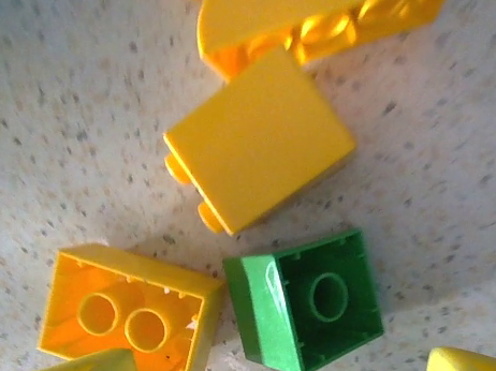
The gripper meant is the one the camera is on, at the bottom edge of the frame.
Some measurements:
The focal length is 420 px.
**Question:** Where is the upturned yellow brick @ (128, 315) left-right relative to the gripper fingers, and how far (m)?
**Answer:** left 0.044

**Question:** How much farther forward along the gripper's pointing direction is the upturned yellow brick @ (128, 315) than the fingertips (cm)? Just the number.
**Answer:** 2.9

